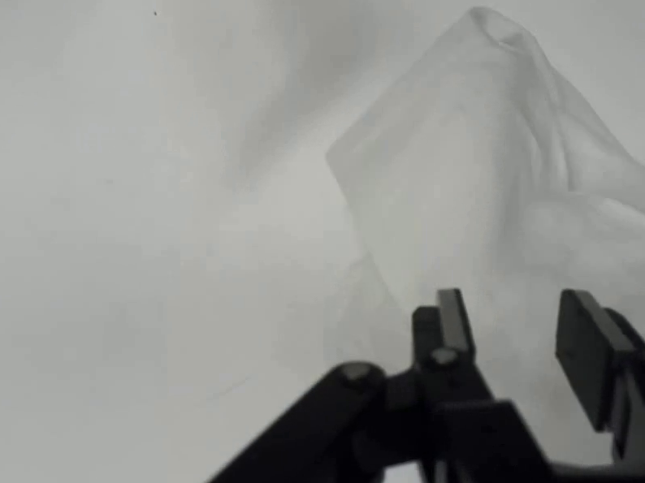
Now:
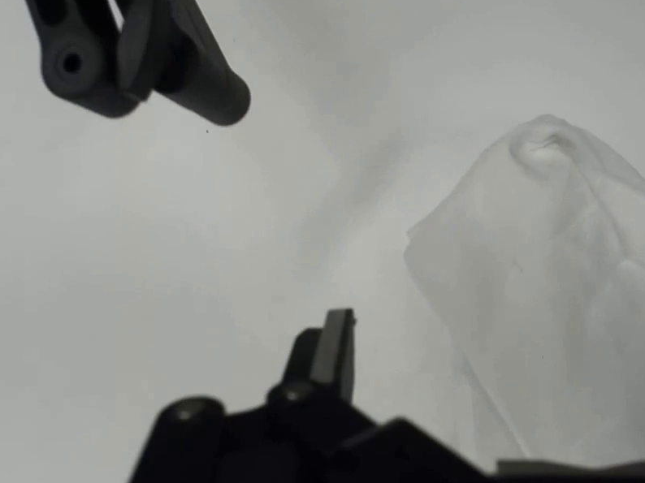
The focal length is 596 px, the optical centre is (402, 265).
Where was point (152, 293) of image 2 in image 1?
[72, 178]
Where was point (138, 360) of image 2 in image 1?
[48, 248]
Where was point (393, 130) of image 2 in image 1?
[352, 39]
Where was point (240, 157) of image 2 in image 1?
[186, 45]
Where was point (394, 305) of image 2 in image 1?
[326, 225]
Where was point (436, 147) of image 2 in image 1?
[394, 63]
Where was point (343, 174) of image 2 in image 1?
[292, 79]
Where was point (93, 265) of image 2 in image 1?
[13, 140]
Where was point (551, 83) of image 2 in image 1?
[524, 11]
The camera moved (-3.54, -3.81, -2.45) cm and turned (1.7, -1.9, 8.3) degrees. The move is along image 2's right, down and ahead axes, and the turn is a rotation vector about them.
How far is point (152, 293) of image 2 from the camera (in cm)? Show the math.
Match in image 1: (72, 178)
Lens distortion: small
Corrected for the turn = (72, 178) rotated by (-1.7, 1.9, -8.3) degrees = (91, 243)
Shift in x = 91 - 152 = -61 px
Pixels from centre = 91 - 402 = -311 px
Depth = (focal length × move right - pixels from centre × move ahead) / shift = (596 × (-3.54) - (-311) × (-2.45)) / (-61) = (-2109.84 - 761.95) / (-61) = -2871.79 / (-61) = 47.1 cm
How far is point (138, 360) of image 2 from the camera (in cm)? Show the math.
Match in image 1: (48, 248)
Lens distortion: small
Corrected for the turn = (48, 248) rotated by (-1.7, 1.9, -8.3) degrees = (76, 315)
Shift in x = 76 - 138 = -62 px
Pixels from centre = 76 - 402 = -326 px
Depth = (focal length × move right - pixels from centre × move ahead) / shift = (596 × (-3.54) - (-326) × (-2.45)) / (-62) = (-2109.84 - 798.7) / (-62) = -2908.54 / (-62) = 46.9 cm
